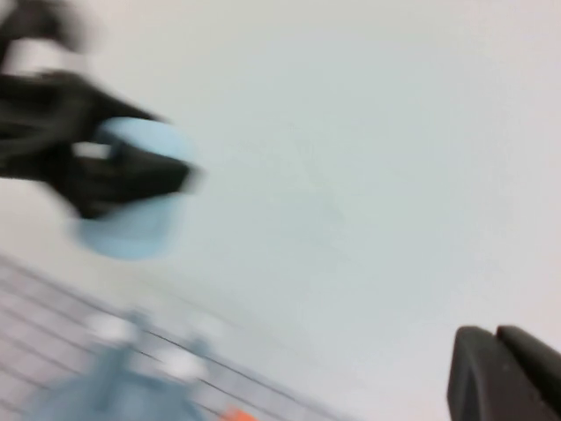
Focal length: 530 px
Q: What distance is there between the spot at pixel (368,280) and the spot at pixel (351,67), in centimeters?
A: 21.5 cm
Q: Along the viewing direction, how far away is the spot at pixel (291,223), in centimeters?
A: 55.7 cm
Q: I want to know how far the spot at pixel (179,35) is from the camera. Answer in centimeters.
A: 53.7 cm
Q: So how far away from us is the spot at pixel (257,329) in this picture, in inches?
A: 23.7 in
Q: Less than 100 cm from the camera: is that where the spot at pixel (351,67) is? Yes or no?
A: yes
